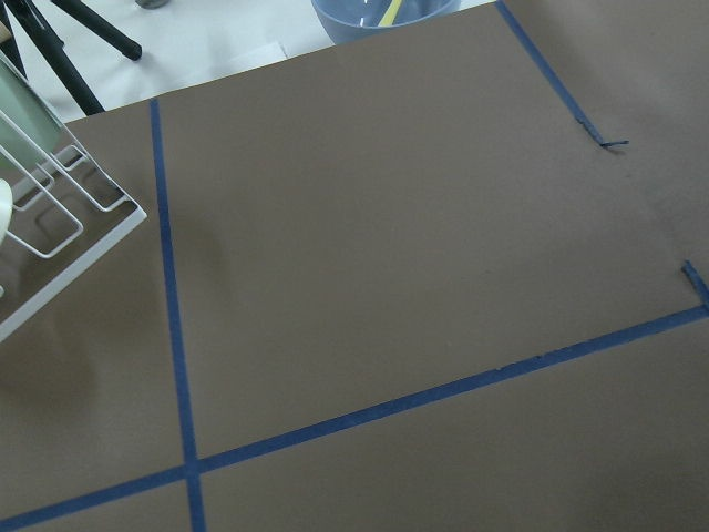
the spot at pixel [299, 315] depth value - 41.8 cm.
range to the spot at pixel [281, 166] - 49.6 cm.
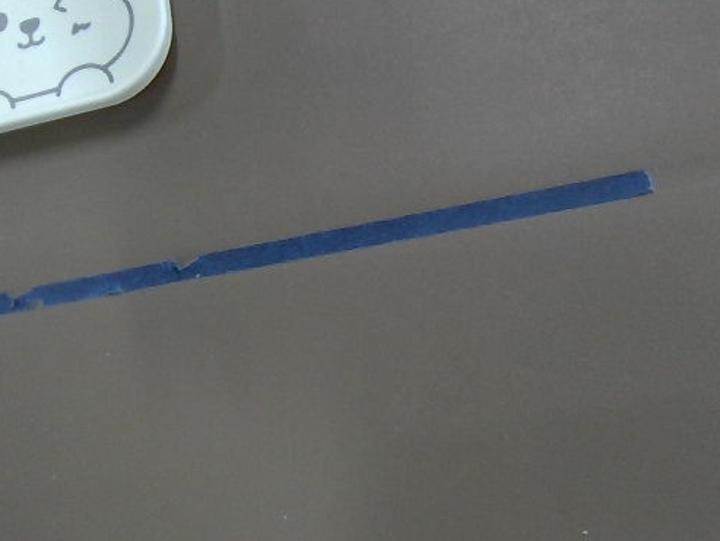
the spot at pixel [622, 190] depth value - 25.6 cm.
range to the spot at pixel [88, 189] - 30.6 cm.
